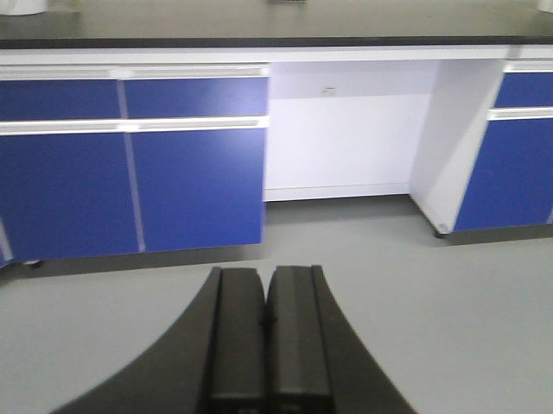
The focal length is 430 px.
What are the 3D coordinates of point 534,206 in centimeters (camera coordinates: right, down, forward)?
(94.0, 6.2, 149.4)

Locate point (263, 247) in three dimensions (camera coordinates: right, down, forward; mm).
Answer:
(-5, 215, 1535)

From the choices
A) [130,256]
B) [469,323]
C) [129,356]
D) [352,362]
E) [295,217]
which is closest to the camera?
[352,362]

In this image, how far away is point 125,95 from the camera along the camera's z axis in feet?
3.618

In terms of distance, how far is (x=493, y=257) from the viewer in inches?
59.30

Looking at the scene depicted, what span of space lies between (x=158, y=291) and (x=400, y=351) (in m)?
0.729

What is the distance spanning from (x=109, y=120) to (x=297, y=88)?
0.680 metres

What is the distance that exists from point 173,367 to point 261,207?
49.65 inches

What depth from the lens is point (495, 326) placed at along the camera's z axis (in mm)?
1227

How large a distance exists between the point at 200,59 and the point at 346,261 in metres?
0.833

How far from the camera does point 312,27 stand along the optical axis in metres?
1.175

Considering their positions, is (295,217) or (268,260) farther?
(295,217)

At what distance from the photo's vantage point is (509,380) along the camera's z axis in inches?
42.15

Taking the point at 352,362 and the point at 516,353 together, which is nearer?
the point at 352,362

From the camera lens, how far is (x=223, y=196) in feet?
4.258

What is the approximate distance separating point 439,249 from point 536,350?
1.496 feet

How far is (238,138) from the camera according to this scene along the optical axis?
120.6cm

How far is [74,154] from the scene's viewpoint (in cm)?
116.6

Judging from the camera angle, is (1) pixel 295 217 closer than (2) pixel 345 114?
No

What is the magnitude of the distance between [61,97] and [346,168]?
107.1 cm

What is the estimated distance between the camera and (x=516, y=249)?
1.544 metres

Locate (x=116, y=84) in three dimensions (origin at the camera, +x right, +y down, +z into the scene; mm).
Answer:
(-377, -266, 1084)

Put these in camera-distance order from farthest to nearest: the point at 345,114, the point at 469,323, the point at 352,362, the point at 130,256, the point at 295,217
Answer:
the point at 295,217, the point at 345,114, the point at 130,256, the point at 469,323, the point at 352,362
